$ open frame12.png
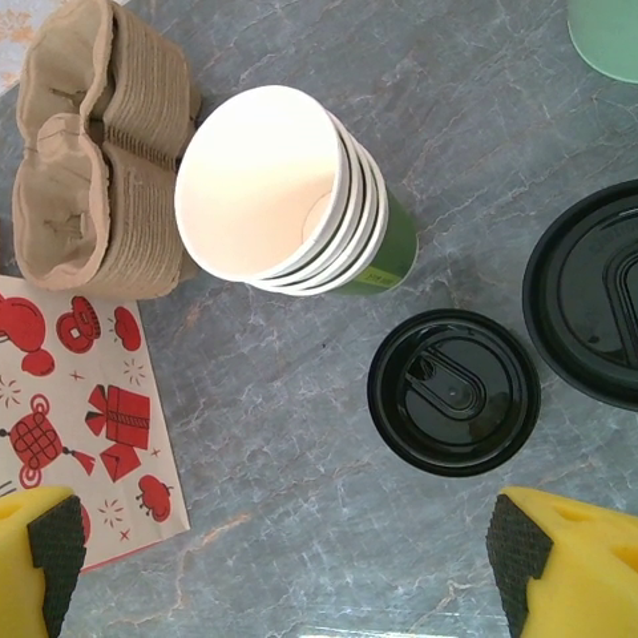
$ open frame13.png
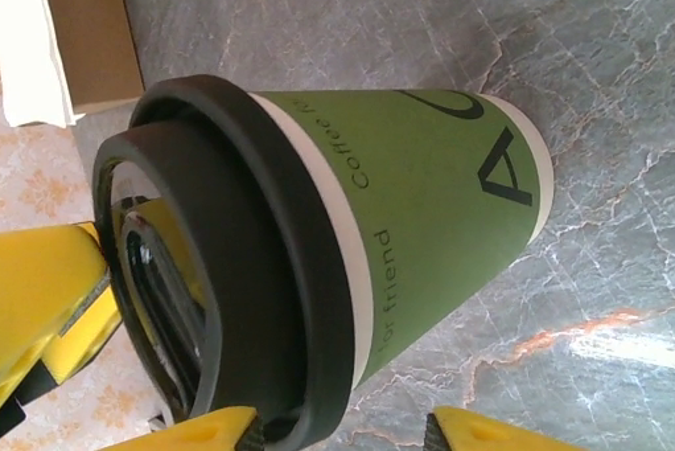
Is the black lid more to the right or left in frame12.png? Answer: Right
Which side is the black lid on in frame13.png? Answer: Left
